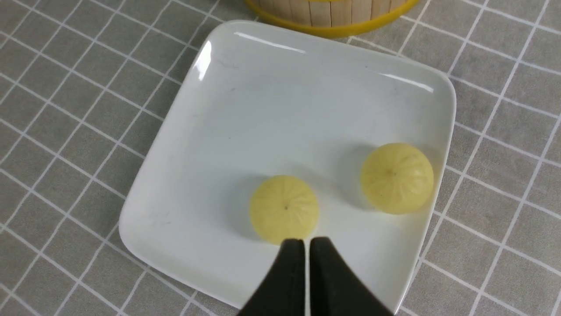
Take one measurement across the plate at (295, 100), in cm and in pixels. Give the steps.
Physical span ~ 24.7 cm
Edges: (156, 136), (430, 214)
Span in the image = sqrt((430 - 156)**2 + (214 - 136)**2) = 285 px
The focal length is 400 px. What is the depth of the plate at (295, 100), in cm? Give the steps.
Distance from the camera = focal length * physical span / span in the image = 400 * 24.7 / 285 = 34.7 cm
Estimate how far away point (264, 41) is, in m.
0.388
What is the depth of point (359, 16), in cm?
37.2
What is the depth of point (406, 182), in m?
0.295
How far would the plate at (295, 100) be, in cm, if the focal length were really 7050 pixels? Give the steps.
Distance from the camera = focal length * physical span / span in the image = 7050 * 24.7 / 285 = 611.0 cm
